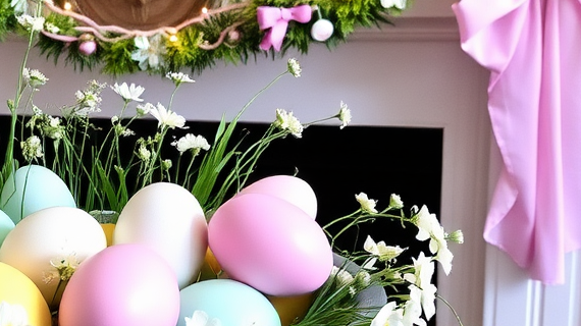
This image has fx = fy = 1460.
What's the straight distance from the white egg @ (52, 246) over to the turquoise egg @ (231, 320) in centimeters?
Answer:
around 10.1 centimetres
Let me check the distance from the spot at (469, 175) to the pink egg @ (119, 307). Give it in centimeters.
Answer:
around 142.8 centimetres
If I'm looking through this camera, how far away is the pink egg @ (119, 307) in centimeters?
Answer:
around 68.1 centimetres
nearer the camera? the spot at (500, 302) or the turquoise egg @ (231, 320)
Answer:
the turquoise egg @ (231, 320)
